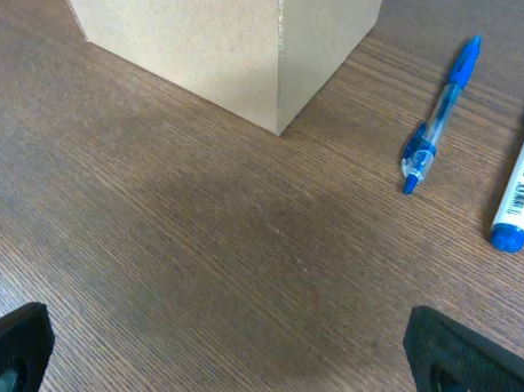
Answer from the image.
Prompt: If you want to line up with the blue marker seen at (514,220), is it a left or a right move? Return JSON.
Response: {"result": "right"}

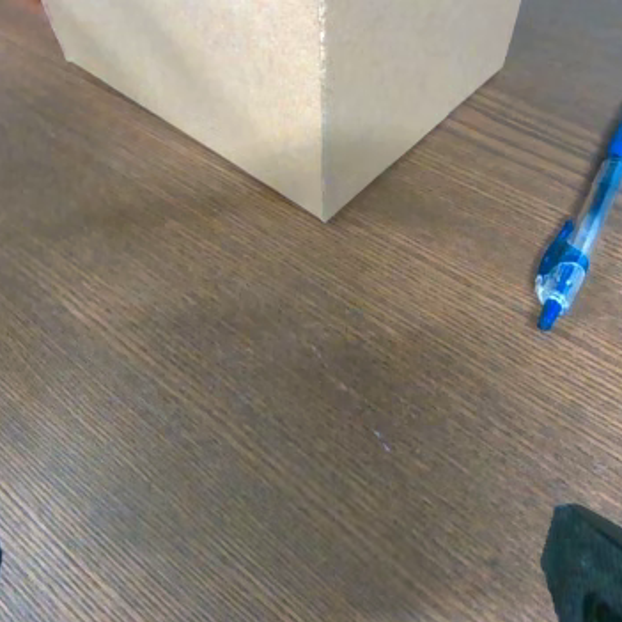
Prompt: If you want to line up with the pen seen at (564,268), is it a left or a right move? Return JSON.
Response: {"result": "right"}

